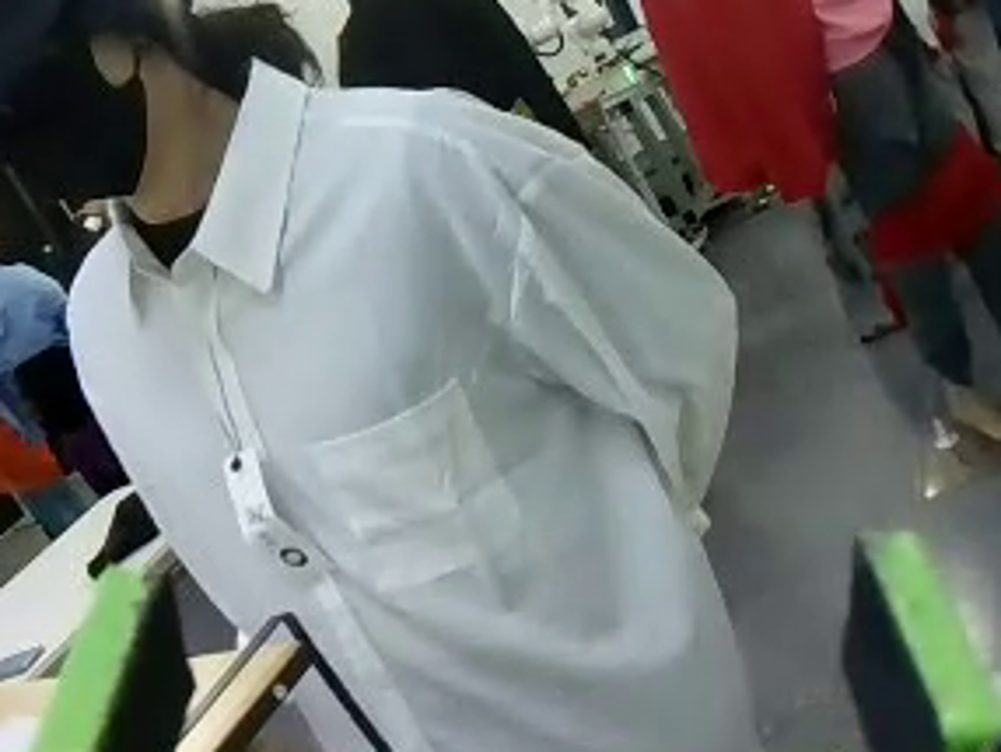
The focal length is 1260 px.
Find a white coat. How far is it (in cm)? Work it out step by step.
Position in the image: (411, 407)
Edges: (329, 658), (715, 277)
Size in pixels = √((715 − 329)² + (658 − 277)²) = 542 px
Actual size ≈ 40.7 cm
Depth = focal length × actual size ÷ size in pixels = 1260 × 40.7 ÷ 542 = 94.6 cm
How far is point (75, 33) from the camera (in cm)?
83.9
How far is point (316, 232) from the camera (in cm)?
87.8
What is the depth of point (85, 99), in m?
0.856
